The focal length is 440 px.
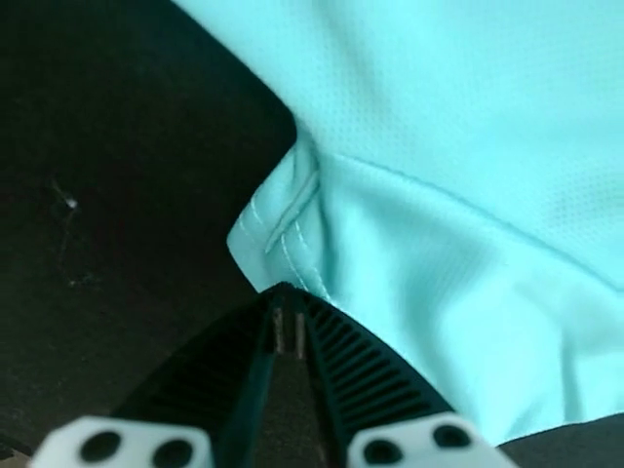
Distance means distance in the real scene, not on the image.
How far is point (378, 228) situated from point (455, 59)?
4.7 centimetres

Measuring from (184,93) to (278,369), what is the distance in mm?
106

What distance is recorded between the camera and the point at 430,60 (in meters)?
0.105

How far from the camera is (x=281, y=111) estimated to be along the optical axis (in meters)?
0.115

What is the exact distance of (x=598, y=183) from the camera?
116mm

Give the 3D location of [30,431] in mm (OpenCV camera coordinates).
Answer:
(-135, 99, 216)

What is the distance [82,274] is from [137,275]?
0.020 m

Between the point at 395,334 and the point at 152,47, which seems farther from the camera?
the point at 395,334

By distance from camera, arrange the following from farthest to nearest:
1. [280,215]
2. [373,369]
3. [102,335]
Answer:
[102,335] → [280,215] → [373,369]

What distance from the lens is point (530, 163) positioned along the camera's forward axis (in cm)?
11.6

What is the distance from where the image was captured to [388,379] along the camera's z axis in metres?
0.091

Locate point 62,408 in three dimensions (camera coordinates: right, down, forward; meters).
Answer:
(-0.110, 0.082, 0.202)

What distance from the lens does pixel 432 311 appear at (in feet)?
0.444

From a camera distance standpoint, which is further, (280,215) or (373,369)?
(280,215)

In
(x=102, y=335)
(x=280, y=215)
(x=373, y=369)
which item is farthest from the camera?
(x=102, y=335)

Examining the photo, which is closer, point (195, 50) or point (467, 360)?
point (195, 50)

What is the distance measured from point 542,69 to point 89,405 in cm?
21.4

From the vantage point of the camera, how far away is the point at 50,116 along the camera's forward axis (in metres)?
0.122

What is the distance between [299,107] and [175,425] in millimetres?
76

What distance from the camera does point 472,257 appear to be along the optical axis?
0.126 meters

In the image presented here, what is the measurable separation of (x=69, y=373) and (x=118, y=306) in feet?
0.173

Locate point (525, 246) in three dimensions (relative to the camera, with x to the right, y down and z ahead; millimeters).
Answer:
(62, 5, 125)

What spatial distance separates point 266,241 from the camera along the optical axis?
0.425 ft
